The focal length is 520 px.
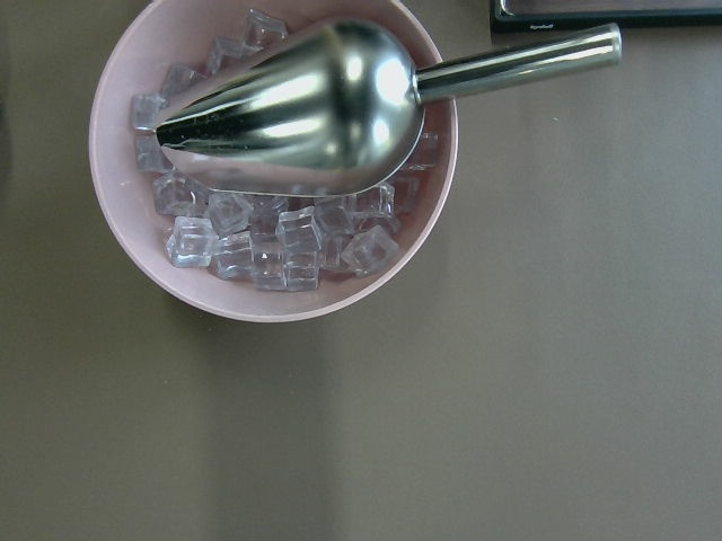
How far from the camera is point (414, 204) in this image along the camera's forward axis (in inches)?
12.48

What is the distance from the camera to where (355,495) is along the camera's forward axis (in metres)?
0.366

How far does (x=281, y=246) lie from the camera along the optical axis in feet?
1.046

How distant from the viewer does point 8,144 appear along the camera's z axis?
1.266 ft

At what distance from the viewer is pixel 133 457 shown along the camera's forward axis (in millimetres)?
375

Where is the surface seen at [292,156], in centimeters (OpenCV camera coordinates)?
(-3.7, -6.0, 27.6)

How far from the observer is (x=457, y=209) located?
36.9 cm

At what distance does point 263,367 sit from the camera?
14.65 inches

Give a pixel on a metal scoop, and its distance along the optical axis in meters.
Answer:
[293,107], 0.267 meters

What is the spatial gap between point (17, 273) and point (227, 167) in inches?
8.24

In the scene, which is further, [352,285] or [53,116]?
[53,116]

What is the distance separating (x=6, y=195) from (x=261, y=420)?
25.2cm

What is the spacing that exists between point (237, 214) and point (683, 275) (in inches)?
11.91

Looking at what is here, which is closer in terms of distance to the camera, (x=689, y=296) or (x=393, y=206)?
(x=393, y=206)

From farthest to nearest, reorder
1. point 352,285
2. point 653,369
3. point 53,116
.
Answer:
point 53,116 > point 653,369 > point 352,285

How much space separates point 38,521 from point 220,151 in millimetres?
308

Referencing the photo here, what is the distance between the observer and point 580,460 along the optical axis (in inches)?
14.14

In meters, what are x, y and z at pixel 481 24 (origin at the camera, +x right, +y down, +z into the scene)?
(0.085, -0.175, 0.372)
